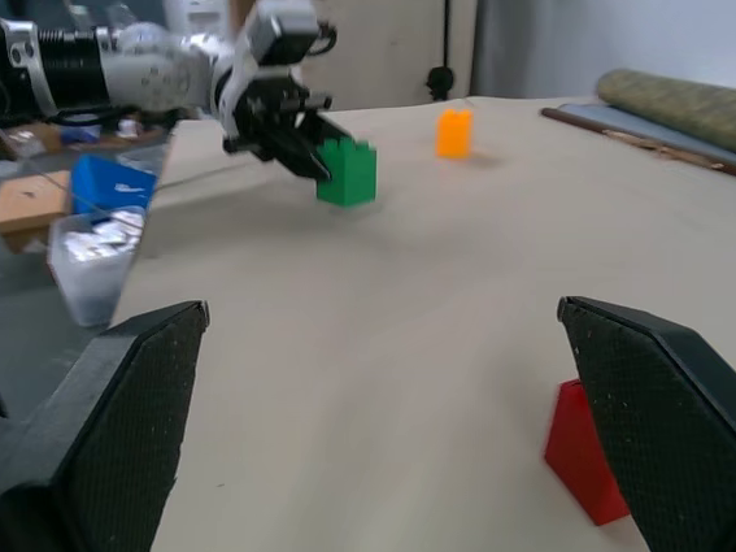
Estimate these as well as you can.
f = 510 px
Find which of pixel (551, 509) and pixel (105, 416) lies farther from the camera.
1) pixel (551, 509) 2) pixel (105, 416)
1)
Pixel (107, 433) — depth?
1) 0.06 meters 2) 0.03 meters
1)
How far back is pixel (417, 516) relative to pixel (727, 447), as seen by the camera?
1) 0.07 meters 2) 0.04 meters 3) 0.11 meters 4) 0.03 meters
3)
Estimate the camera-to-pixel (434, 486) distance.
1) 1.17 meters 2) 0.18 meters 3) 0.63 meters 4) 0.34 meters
2)
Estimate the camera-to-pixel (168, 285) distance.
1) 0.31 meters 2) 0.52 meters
1)
